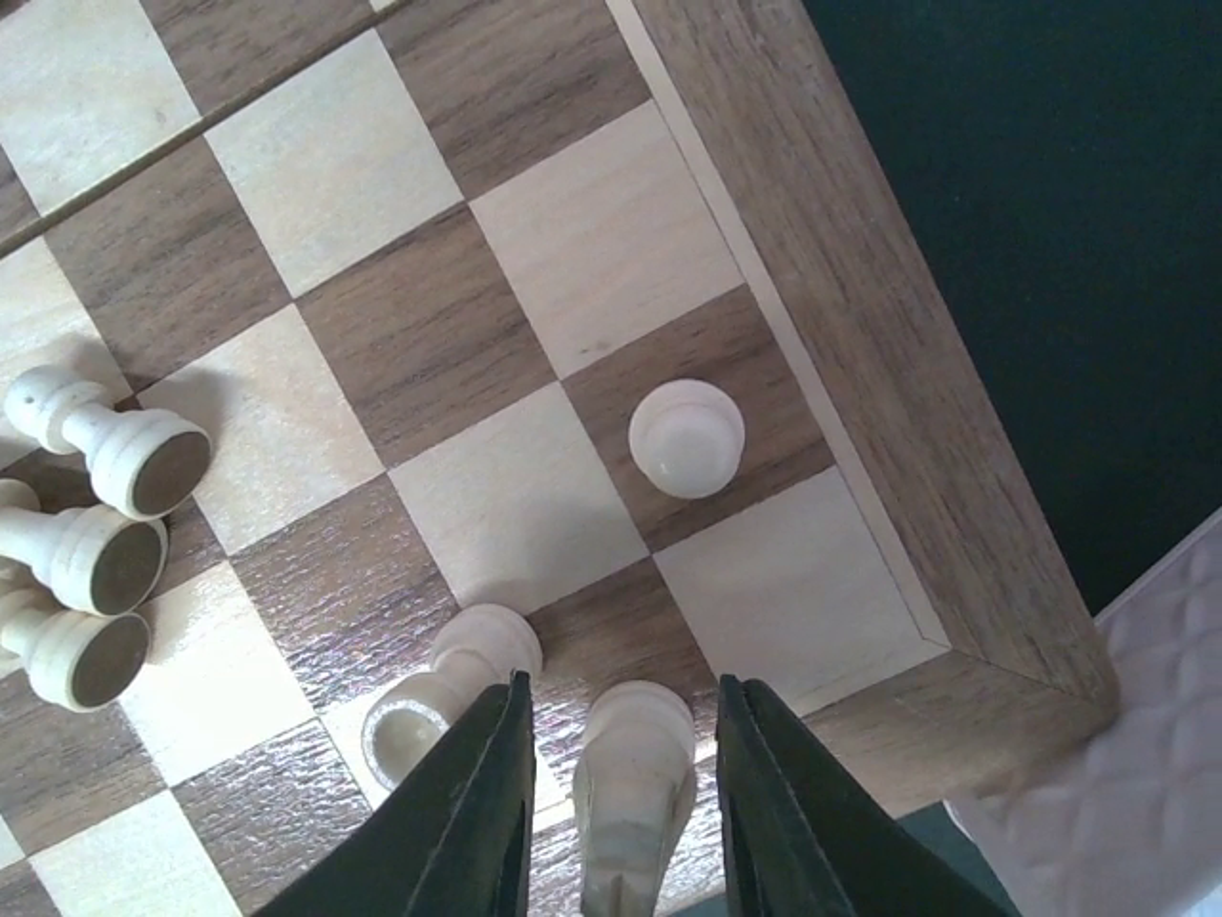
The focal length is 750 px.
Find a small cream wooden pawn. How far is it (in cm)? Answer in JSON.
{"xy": [79, 658], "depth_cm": 10.7}
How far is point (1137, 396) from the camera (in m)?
0.128
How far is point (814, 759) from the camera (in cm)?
6.8
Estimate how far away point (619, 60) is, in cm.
10.5
